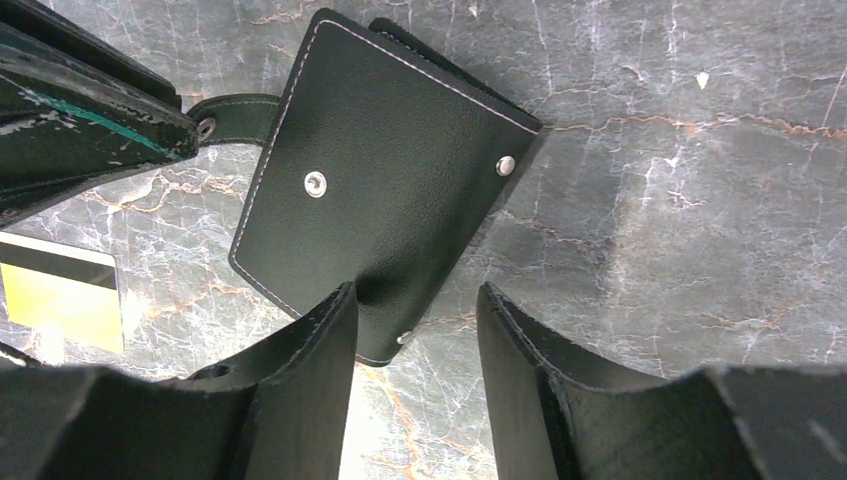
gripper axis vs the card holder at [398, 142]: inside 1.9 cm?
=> No
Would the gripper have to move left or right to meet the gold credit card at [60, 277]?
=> Left
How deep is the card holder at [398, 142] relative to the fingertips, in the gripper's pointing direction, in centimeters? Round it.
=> 3 cm
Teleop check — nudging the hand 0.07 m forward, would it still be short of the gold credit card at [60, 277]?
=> No
